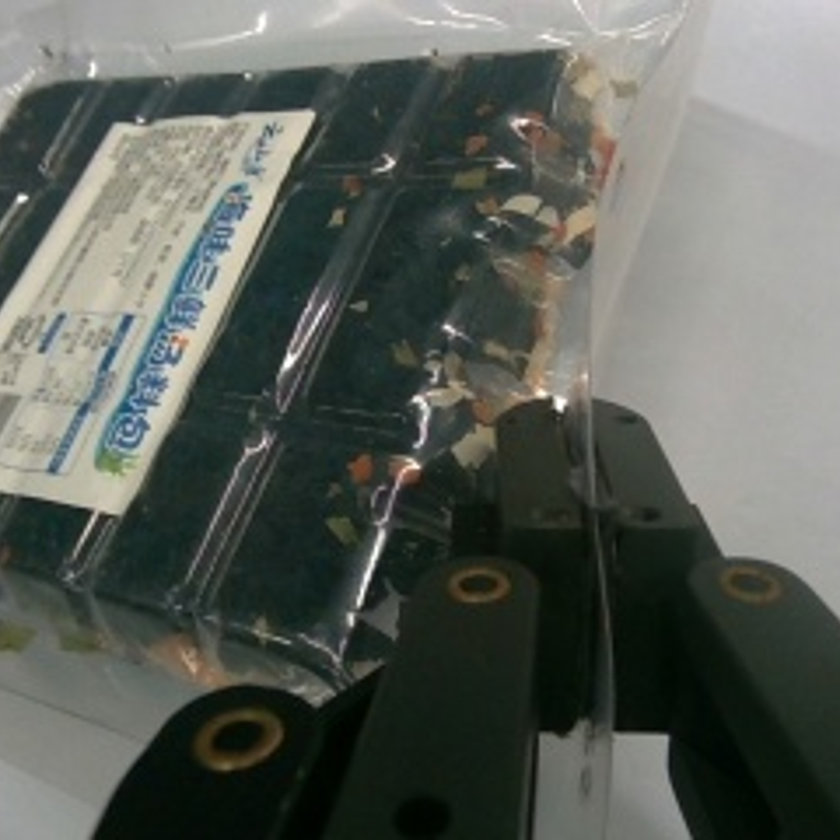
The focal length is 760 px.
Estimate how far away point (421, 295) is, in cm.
13.3
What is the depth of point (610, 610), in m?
0.078
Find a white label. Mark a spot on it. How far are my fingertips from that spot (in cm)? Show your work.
Where the fingertips would meet: at (559, 463), depth ≈ 11.2 cm
White label: at (64, 404), depth ≈ 15.7 cm
Forward = object depth − fingertip depth = 15.7 − 11.2 = 4.5 cm
Right of the fingertips ≈ -9.9 cm
Down from the fingertips ≈ -1.0 cm
Total distance = √(forward² + right² + down²) = √(4.5² + (-9.9)² + (-1.0)²) = 10.9 cm
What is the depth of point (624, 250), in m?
0.171
